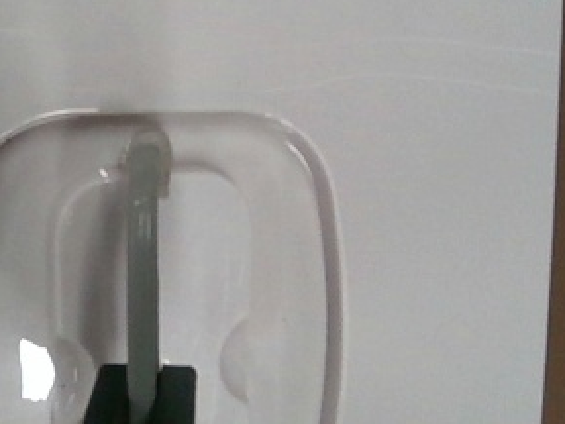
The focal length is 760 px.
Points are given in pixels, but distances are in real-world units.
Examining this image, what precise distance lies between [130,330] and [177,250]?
0.116ft

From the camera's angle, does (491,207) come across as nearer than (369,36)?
No

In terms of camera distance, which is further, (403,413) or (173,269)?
(403,413)

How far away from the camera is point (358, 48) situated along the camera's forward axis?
0.192 m

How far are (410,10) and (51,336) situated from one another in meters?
0.120

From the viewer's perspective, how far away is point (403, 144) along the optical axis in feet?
0.660

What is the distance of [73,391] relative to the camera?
181 millimetres

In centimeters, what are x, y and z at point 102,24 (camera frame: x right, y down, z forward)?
(-4.1, -4.3, 16.8)

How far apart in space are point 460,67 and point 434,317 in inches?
2.63

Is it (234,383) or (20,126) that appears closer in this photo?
(20,126)

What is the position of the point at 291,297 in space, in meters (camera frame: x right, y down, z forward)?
(0.002, 0.021, 0.198)

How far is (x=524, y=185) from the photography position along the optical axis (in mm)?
219

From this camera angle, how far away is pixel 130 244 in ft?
0.538

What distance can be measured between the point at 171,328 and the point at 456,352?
80 mm

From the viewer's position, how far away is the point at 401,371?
212 mm

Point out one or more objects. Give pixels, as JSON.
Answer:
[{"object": "clear handle", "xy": [144, 262]}]

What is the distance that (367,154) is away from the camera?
198 millimetres

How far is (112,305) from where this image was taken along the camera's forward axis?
0.590ft
